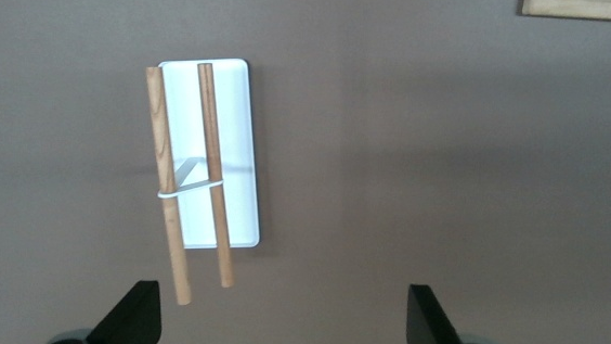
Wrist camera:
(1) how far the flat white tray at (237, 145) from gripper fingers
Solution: 14.3 in, roughly.
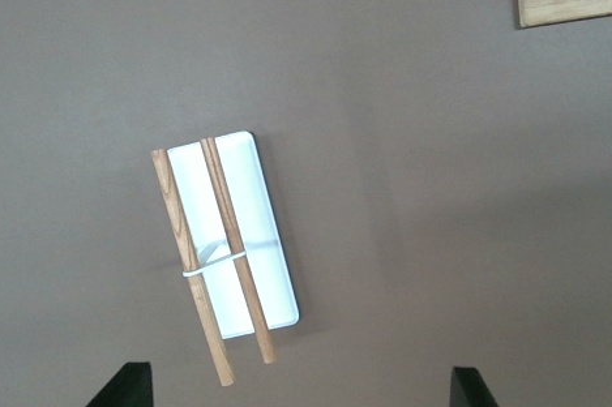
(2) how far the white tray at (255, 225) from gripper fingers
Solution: 17.3 in, roughly.
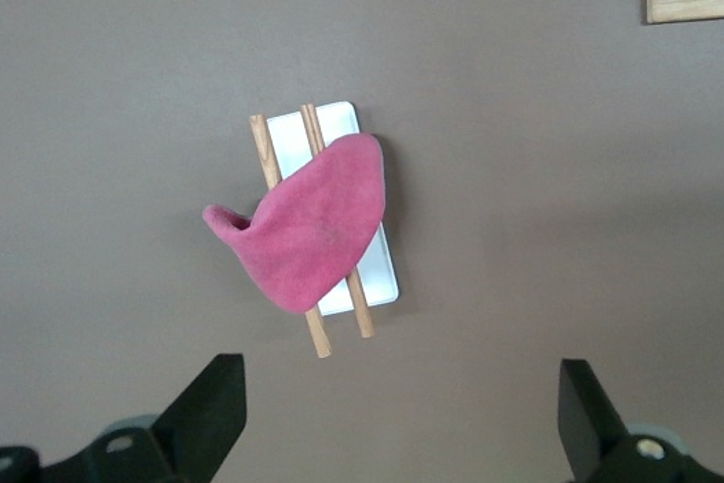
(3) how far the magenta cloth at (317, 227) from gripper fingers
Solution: 13.7 in, roughly.
